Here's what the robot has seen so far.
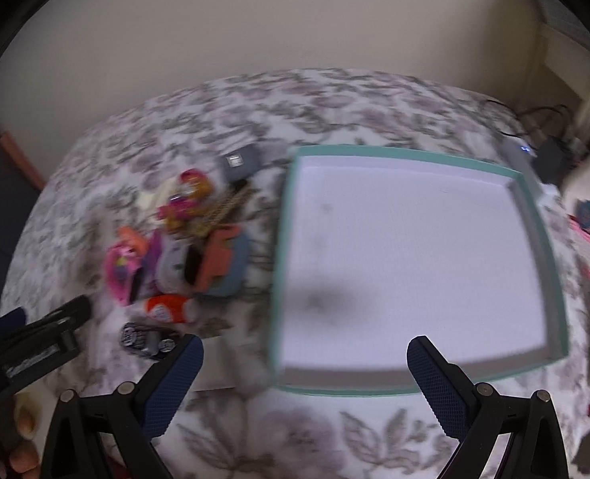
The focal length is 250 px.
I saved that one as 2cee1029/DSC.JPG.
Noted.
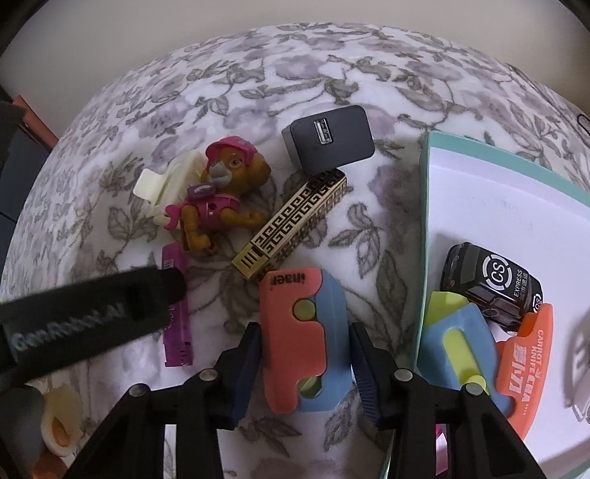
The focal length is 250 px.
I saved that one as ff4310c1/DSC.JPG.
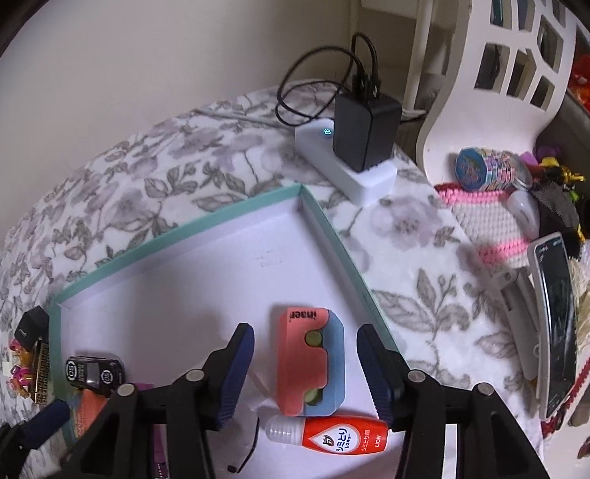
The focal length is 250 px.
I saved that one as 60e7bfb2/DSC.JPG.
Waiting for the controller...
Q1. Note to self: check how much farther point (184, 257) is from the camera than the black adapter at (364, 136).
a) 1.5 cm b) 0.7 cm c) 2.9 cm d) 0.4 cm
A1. c) 2.9 cm

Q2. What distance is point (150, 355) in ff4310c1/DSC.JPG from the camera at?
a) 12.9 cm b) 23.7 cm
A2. a) 12.9 cm

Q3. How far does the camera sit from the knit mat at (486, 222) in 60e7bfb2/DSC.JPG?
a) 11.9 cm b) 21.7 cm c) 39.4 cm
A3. b) 21.7 cm

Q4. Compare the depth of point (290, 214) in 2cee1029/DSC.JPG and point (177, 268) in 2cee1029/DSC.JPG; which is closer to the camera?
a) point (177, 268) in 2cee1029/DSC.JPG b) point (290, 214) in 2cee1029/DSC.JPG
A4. a) point (177, 268) in 2cee1029/DSC.JPG

